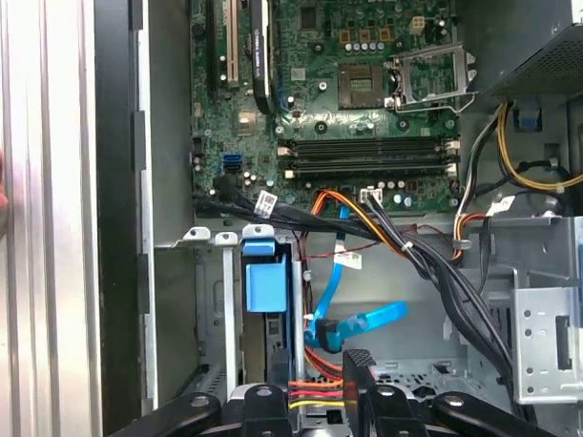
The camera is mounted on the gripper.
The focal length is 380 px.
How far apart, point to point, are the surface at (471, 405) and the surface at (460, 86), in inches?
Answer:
approximately 11.4 in
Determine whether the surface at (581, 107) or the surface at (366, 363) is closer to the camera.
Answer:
the surface at (366, 363)
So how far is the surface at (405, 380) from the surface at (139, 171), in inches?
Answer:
approximately 11.0 in
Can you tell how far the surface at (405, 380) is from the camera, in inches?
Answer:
approximately 13.1 in
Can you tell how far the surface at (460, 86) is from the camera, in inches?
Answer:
approximately 12.7 in
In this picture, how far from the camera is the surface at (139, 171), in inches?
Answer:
approximately 7.9 in
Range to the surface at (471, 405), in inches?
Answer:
approximately 4.1 in
